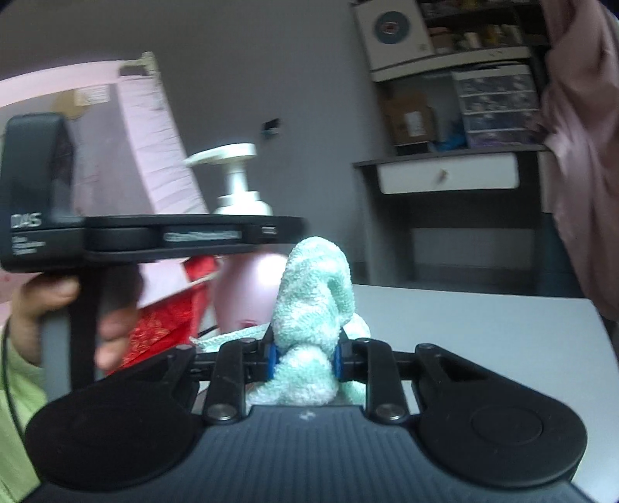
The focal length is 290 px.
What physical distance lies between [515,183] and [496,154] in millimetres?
133

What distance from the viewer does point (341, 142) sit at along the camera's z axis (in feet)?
6.548

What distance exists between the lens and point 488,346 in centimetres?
28.3

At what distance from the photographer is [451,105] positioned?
1392 mm

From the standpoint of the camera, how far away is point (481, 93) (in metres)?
1.068

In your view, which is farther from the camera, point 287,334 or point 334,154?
point 334,154

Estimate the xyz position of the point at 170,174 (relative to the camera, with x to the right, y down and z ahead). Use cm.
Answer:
(-37.4, -25.1, 73.8)

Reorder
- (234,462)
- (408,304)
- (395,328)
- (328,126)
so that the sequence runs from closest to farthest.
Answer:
(234,462), (395,328), (408,304), (328,126)

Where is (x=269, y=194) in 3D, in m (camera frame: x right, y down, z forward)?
(-0.306, -0.628, 2.603)

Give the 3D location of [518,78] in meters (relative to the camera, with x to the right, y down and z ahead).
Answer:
(1.053, -0.903, 0.904)

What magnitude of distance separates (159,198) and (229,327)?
636 millimetres

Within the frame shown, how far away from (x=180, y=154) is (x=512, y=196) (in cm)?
172.1

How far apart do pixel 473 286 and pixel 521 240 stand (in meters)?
0.444

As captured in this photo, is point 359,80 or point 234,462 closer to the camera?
point 234,462

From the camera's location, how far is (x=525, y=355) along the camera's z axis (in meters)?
0.246

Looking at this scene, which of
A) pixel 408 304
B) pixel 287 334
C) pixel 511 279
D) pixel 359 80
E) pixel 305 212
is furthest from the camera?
pixel 305 212

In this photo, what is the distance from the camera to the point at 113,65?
59.6cm

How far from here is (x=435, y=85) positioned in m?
1.396

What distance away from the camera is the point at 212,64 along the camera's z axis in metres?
2.484

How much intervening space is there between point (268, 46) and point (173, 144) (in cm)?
205.3

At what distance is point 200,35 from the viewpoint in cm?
239.8

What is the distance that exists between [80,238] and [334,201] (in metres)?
2.159
